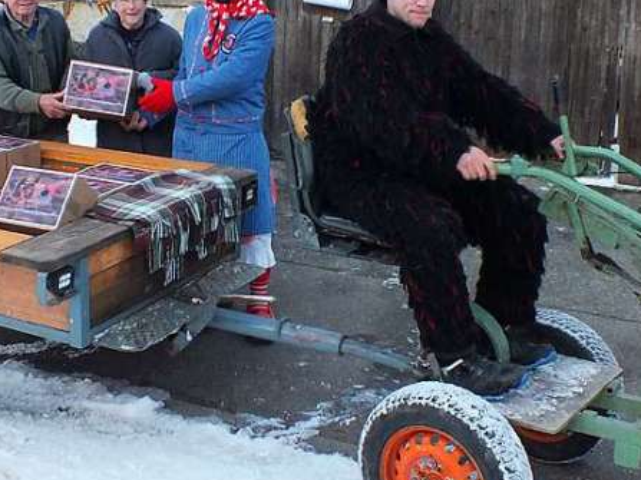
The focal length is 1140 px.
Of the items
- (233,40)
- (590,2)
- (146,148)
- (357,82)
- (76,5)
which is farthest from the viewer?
(76,5)

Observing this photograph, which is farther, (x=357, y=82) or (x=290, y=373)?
(x=290, y=373)

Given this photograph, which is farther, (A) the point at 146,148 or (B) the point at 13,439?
(A) the point at 146,148

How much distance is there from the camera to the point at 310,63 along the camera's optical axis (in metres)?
11.0

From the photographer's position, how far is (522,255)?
4.33m

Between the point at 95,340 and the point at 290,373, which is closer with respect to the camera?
the point at 95,340

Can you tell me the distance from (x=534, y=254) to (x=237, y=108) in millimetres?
1773

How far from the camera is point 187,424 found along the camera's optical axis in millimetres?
4744

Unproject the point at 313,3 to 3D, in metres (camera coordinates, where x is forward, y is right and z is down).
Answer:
(10.49, -0.06, -2.17)

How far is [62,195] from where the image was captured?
4262mm

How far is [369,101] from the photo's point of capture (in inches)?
156

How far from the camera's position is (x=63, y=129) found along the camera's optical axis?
20.8ft

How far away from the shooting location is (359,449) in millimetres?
4113

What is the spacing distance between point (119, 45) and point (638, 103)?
502 cm

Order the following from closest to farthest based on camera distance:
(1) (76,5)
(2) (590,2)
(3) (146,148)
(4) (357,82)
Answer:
1. (4) (357,82)
2. (3) (146,148)
3. (2) (590,2)
4. (1) (76,5)

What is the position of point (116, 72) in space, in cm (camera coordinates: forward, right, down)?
(542, -96, -79)

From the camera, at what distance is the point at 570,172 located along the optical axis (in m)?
3.86

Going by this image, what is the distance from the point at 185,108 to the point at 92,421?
62.6 inches

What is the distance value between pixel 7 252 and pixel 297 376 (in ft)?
6.20

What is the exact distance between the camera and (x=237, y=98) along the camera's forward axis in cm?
540

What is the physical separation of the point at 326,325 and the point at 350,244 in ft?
6.36

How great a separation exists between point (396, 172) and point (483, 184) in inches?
15.5

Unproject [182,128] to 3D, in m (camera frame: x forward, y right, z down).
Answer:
(5.59, -0.67, -0.54)
